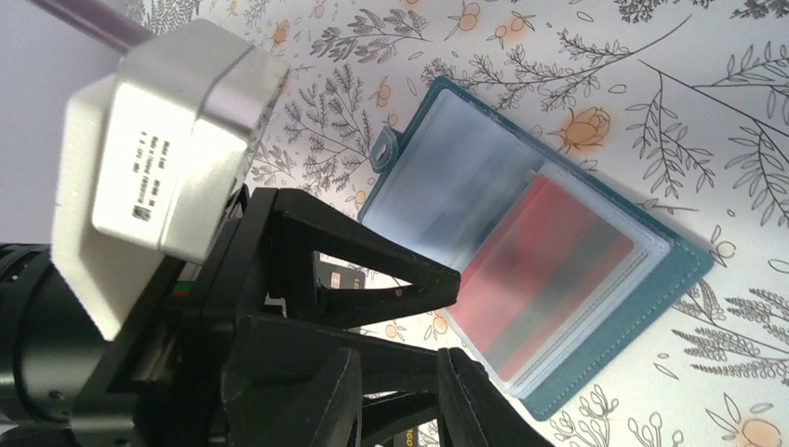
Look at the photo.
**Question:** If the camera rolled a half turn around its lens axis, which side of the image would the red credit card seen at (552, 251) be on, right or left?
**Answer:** Left.

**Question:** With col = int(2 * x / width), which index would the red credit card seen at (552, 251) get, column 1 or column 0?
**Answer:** Column 1.

